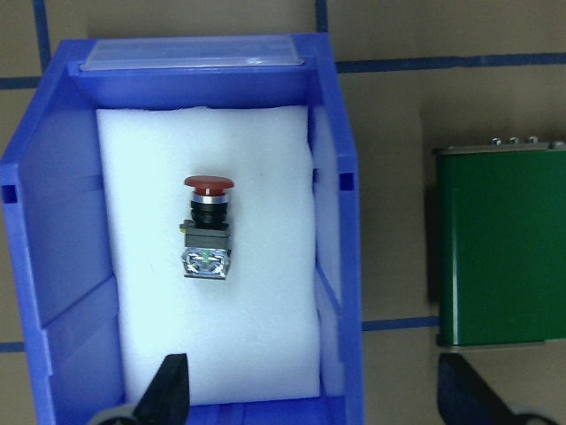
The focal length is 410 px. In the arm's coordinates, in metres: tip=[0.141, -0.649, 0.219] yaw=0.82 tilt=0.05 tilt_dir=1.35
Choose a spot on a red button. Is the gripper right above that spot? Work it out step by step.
Red button: at (207, 185)
Going straight down, the gripper lands at: (292, 263)
Offset right in the picture: about -0.063 m
Offset up in the picture: about 0.068 m
Picture right, in the arm's axes = (cos(yaw), sin(yaw)) = (cos(0.82), sin(0.82)) = (0.682, 0.731)
Picture up, in the arm's axes = (-sin(yaw), cos(yaw)) = (-0.731, 0.682)
Move = offset right * picture right + offset up * picture up = -0.063 * (0.682, 0.731) + 0.068 * (-0.731, 0.682) = (-0.093, 0.000) m
Target = tip + move = (0.141, -0.649) + (-0.093, 0.000) = (0.048, -0.649) m
Length of the move = sqrt((-0.093)^2 + 0.000^2) = 0.093 m
Lined up (within 0.02 m)? 0.093 >= 0.02, so no
